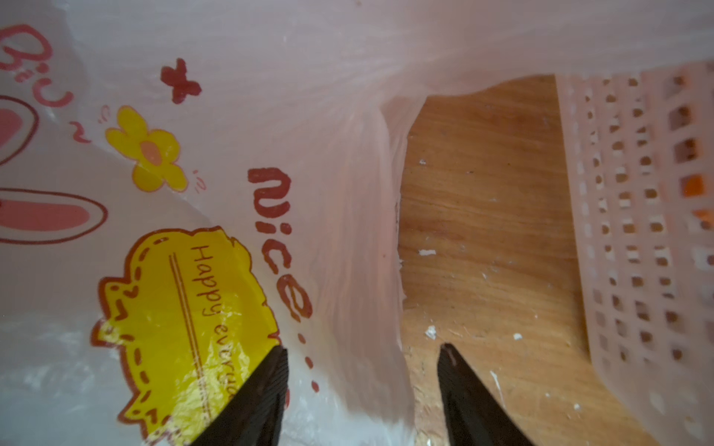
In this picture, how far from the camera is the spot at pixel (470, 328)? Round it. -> approximately 15 cm
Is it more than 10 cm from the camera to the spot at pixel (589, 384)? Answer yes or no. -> yes
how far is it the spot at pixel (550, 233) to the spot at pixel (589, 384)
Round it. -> approximately 8 cm
